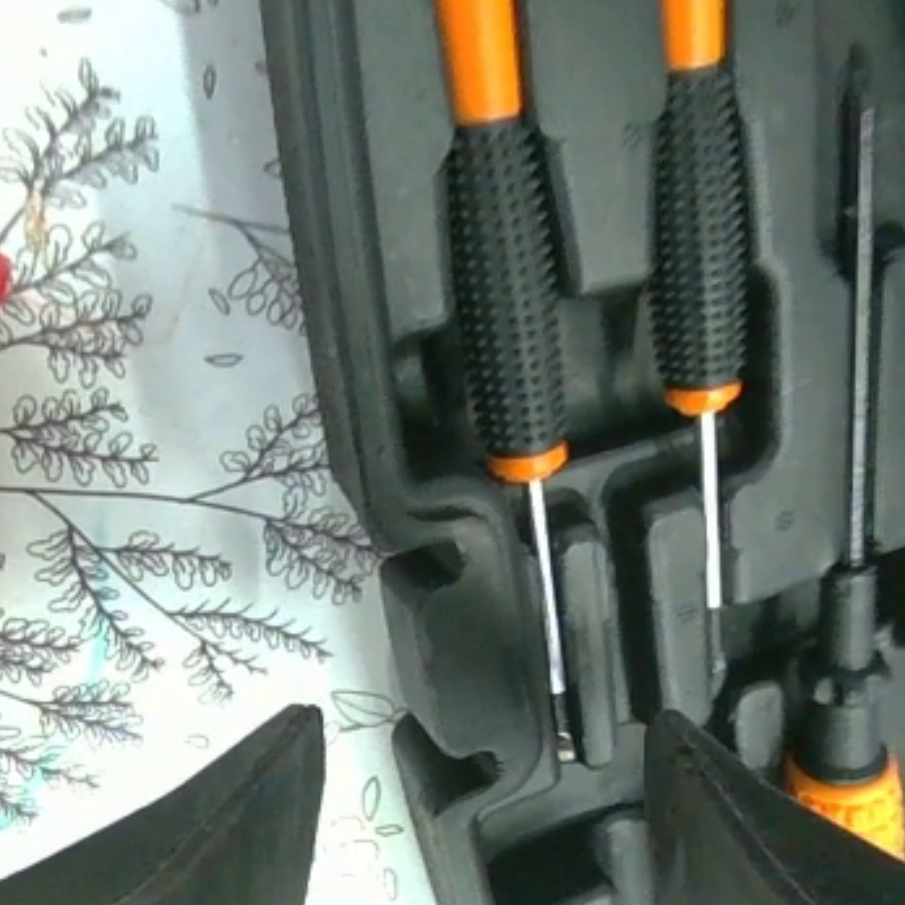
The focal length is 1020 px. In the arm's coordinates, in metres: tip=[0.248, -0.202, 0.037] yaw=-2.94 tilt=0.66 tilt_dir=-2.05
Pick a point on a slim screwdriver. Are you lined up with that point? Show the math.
Slim screwdriver: at (697, 293)
Where the gripper would land if lowered vertically: (478, 729)
Offset right in the picture ≈ 0.034 m
Offset up in the picture ≈ 0.060 m
Picture right, in the arm's axes = (cos(yaw), sin(yaw)) = (cos(-2.94), sin(-2.94)) = (-0.980, -0.200)
Picture up, in the arm's axes = (-sin(yaw), cos(yaw)) = (0.200, -0.980)
Move = offset right × picture right + offset up × picture up = 0.034 × (-0.980, -0.200) + 0.060 × (0.200, -0.980) = (-0.021, -0.066) m
Target = tip + move = (0.248, -0.202) + (-0.021, -0.066) = (0.227, -0.268) m
Distance to move = √((-0.021)² + (-0.066)²) = 0.069 m
Lined up (within 0.02 m)? 0.069 ≥ 0.02, so no
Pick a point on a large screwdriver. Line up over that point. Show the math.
Large screwdriver: at (502, 241)
Where the gripper would land if lowered vertically: (478, 729)
Offset right in the picture ≈ 0.005 m
Offset up in the picture ≈ 0.067 m
Picture right, in the arm's axes = (cos(yaw), sin(yaw)) = (cos(-2.94), sin(-2.94)) = (-0.980, -0.200)
Picture up, in the arm's axes = (-sin(yaw), cos(yaw)) = (0.200, -0.980)
Move = offset right × picture right + offset up × picture up = 0.005 × (-0.980, -0.200) + 0.067 × (0.200, -0.980) = (0.009, -0.067) m
Target = tip + move = (0.248, -0.202) + (0.009, -0.067) = (0.257, -0.269) m
Distance to move = √(0.009² + (-0.067)²) = 0.068 m
Lined up to begin with (within 0.02 m)? 0.068 ≥ 0.02, so no
